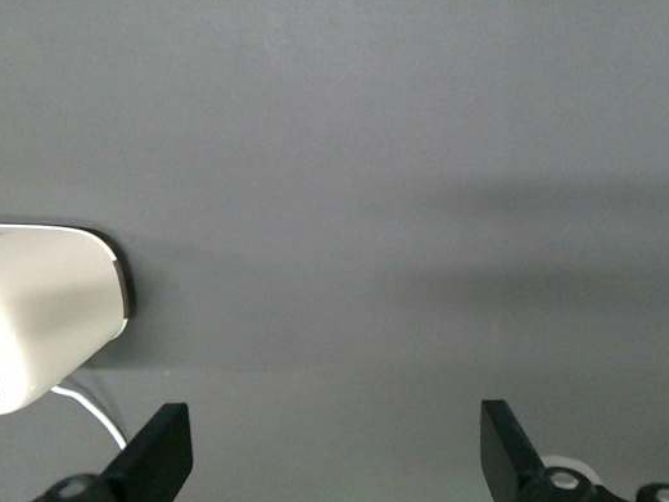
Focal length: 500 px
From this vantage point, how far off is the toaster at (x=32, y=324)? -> ~44.2 cm
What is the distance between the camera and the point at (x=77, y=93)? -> ~50.8 cm
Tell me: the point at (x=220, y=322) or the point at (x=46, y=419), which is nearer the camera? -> the point at (x=220, y=322)
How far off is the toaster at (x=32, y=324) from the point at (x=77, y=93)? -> ~23.0 cm
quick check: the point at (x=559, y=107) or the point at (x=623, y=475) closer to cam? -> the point at (x=559, y=107)
